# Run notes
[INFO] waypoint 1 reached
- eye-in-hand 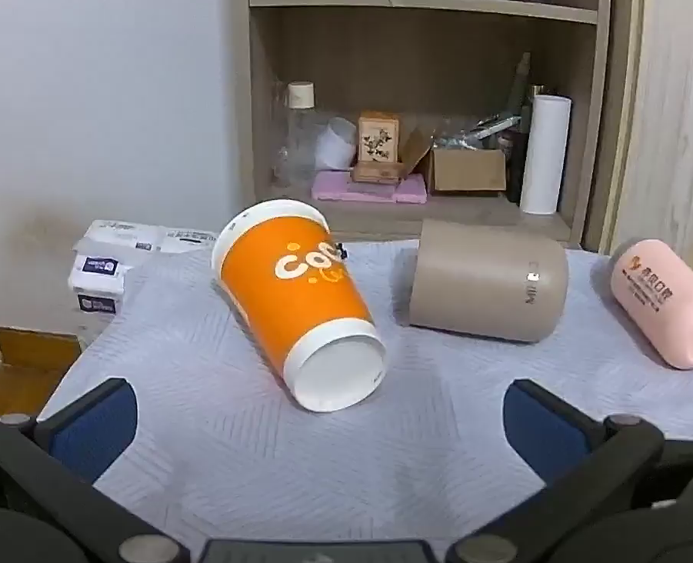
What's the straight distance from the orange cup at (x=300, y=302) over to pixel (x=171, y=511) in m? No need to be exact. 0.13 m
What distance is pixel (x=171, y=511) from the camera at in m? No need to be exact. 0.25 m
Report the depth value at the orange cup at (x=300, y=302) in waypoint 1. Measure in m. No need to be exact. 0.32 m
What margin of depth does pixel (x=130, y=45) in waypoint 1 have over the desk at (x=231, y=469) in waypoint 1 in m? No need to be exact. 0.73 m
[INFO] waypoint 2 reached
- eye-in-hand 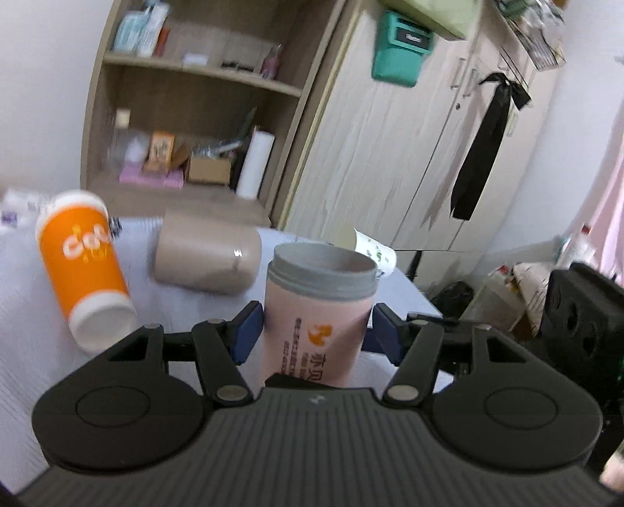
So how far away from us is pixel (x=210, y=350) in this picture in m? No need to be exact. 0.08 m
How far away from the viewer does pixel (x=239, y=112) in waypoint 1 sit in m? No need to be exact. 0.73 m
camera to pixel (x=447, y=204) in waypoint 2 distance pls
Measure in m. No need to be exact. 0.93 m
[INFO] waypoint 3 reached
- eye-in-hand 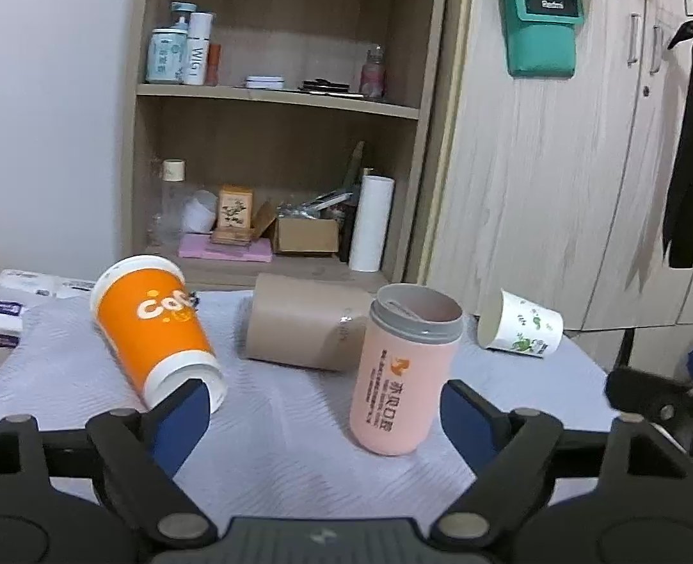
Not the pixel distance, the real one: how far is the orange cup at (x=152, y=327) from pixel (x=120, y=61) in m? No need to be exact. 0.86 m
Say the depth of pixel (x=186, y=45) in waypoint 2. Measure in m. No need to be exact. 0.63 m
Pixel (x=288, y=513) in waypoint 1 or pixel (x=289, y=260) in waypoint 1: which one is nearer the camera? pixel (x=288, y=513) in waypoint 1
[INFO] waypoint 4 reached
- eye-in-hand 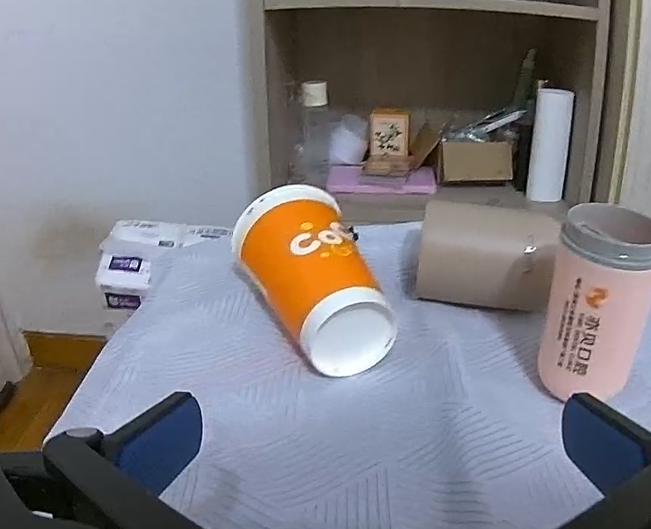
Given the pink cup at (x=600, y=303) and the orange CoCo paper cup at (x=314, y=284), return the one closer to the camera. the pink cup
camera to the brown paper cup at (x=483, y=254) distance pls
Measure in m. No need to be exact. 0.38 m
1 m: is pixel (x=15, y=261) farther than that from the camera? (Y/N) Y
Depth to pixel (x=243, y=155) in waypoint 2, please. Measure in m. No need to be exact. 0.72 m
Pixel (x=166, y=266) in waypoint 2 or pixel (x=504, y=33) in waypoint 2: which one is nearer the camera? pixel (x=166, y=266) in waypoint 2
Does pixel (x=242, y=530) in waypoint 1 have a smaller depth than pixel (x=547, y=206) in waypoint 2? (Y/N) Y
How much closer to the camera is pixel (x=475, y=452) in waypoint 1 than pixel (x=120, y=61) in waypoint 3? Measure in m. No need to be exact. 0.60 m
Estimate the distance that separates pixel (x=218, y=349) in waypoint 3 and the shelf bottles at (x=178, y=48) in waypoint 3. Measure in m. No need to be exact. 0.51 m
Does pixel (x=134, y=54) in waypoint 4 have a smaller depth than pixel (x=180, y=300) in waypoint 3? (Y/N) N
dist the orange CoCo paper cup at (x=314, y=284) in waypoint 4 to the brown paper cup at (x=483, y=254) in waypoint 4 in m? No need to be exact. 0.12 m
